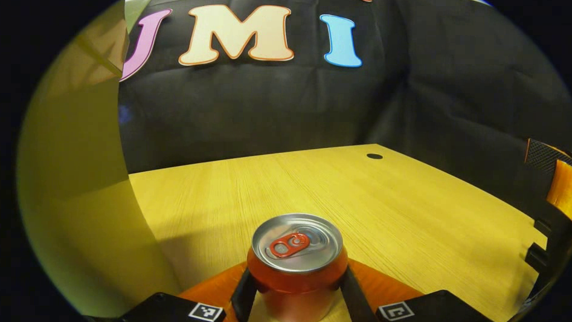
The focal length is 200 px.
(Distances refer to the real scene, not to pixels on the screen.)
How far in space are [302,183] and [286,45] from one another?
0.488 m

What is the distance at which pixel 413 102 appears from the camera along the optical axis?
701 mm

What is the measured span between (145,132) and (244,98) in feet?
1.056

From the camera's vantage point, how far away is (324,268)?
8.1 centimetres

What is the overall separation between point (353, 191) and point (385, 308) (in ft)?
1.152

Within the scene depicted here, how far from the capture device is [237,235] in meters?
0.256

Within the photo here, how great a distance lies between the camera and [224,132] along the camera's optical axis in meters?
0.566

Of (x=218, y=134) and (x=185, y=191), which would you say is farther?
(x=218, y=134)

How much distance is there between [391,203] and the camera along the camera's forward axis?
33.0 centimetres

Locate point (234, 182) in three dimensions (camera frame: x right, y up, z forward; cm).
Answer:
(-12.1, -5.5, 44.2)

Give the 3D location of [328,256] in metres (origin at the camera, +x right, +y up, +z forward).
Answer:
(0.021, -0.055, 0.086)

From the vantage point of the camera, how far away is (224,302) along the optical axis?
64mm

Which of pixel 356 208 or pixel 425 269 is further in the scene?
pixel 356 208

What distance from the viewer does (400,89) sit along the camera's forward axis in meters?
0.727

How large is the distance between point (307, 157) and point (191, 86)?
1.436ft

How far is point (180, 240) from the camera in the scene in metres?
0.235

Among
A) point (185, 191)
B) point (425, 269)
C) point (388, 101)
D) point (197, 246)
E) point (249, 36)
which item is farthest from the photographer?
point (388, 101)
